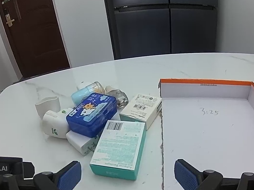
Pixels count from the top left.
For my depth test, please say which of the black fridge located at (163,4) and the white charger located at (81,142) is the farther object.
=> black fridge
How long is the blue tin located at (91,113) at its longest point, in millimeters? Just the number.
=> 96
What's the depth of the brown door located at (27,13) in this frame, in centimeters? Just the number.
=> 167.6
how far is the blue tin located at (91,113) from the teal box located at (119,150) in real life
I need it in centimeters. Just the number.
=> 8.3
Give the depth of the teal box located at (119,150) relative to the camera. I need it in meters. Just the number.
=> 0.273
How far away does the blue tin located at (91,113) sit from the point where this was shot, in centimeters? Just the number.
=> 30.7
